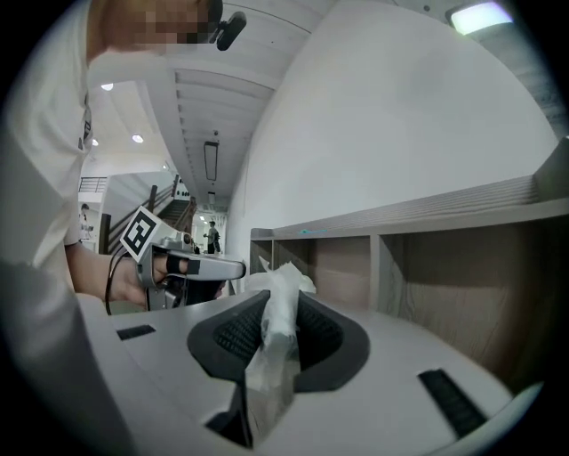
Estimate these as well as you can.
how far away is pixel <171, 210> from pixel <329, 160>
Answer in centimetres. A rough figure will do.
584 centimetres
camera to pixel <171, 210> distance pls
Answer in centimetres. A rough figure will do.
413 centimetres
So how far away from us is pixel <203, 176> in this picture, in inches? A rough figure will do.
120 inches
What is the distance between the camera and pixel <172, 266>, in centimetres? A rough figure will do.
15 centimetres
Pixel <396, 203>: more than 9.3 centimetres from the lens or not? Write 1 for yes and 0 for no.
1
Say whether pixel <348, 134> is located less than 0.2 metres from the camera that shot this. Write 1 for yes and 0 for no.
0
